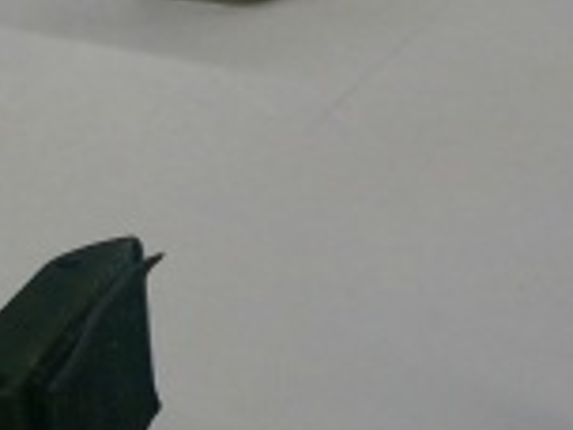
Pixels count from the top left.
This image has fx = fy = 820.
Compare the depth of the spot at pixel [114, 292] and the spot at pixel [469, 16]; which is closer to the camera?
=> the spot at pixel [114, 292]
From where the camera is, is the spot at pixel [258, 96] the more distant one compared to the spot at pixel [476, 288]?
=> yes
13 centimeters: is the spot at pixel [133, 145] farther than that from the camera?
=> yes
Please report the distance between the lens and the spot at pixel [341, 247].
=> about 21.2 centimeters
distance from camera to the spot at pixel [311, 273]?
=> about 20.5 centimeters
